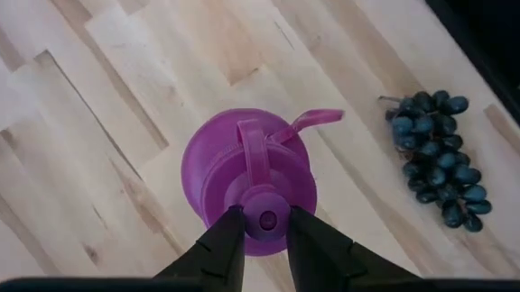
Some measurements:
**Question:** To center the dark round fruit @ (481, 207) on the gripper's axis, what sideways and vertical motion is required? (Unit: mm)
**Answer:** 225 mm to the right, 80 mm down

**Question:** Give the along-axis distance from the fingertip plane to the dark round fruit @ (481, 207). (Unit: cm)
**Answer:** 15.5 cm

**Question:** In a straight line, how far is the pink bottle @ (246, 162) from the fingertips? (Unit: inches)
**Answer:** 0.8 in

